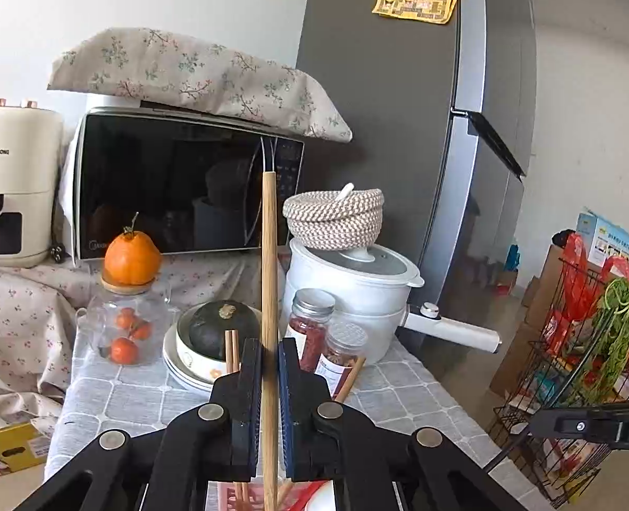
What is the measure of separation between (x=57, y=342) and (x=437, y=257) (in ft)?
2.560

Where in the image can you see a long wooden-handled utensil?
[269,280]

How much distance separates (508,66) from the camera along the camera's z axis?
2.190ft

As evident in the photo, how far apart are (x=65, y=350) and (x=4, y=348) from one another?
125 millimetres

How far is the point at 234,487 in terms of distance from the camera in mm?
190

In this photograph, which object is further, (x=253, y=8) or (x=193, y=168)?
(x=253, y=8)

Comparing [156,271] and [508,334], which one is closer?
[156,271]

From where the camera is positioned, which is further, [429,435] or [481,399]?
[481,399]

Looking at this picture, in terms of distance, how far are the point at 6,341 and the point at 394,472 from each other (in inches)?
24.12

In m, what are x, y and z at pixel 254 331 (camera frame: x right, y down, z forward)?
(-0.082, 0.105, 0.428)

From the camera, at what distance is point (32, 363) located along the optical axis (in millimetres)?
392

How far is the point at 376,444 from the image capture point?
0.066m

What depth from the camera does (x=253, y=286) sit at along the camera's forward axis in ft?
2.521

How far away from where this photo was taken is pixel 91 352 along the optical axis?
0.396 metres

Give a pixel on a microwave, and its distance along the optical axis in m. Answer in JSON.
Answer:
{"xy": [187, 186], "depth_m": 0.535}

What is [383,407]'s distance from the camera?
458 millimetres

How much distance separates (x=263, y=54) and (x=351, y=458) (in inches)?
42.91

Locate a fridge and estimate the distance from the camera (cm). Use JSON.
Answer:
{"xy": [411, 71], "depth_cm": 66.9}

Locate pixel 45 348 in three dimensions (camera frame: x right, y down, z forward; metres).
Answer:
(-0.475, 0.166, 0.404)

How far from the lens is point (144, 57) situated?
0.372 meters
